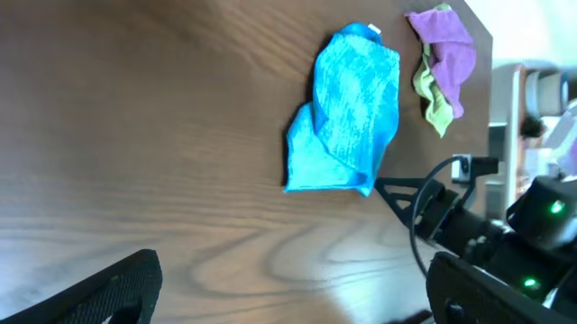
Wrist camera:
**How far does the hand need to go straight ahead to be even with the blue cloth @ (343, 127)?
A. 16.8 inches
B. 11.9 inches
C. 6.0 inches
D. 8.4 inches**
B. 11.9 inches

**Should the TCP slide left or right to align with the blue cloth @ (343, 127)?
A. right
B. left**
A. right

